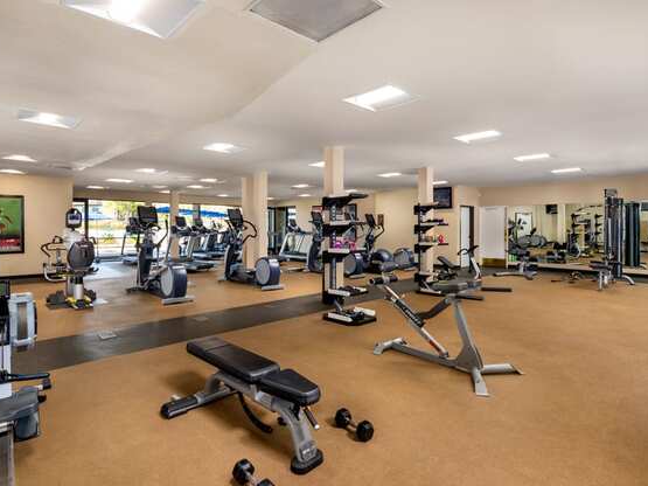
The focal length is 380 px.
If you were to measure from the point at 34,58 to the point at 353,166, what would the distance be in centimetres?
596

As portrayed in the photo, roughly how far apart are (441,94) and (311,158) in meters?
3.68

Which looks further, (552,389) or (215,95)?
(215,95)

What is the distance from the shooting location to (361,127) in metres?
5.07

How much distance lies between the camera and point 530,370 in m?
3.32

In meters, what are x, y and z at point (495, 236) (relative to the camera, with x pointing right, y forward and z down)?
(5.42, 12.03, -0.20)

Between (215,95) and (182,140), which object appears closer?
(215,95)

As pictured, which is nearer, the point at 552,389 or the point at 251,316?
the point at 552,389

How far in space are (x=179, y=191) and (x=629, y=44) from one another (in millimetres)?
12860

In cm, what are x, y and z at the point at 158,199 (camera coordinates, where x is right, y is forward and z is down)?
(-611, 1403, -161)

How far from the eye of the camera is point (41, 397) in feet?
7.54

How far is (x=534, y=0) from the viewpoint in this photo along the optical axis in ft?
7.22

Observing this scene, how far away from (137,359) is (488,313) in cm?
453

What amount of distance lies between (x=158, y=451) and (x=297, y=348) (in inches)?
74.4

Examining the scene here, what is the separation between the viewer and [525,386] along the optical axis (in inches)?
118

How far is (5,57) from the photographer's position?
2790 mm

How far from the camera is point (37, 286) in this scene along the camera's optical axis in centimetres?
753

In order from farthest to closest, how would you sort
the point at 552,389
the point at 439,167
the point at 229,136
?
the point at 439,167, the point at 229,136, the point at 552,389

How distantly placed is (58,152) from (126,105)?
3391 mm

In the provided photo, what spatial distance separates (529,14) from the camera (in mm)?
2348

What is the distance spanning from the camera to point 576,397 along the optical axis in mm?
2787

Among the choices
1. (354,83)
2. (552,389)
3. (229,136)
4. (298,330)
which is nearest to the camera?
(552,389)

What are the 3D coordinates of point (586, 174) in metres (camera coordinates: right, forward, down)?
(6.58, 9.53, -1.71)
